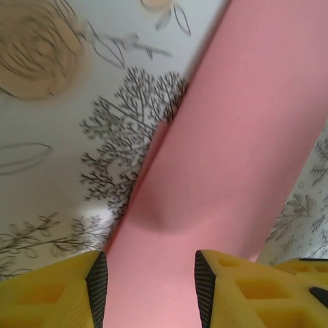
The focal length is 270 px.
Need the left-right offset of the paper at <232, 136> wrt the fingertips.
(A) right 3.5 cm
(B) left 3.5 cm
(A)
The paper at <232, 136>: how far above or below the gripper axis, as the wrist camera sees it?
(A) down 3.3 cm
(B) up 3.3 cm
(B)
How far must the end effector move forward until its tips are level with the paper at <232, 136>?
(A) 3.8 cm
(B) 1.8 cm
(A)
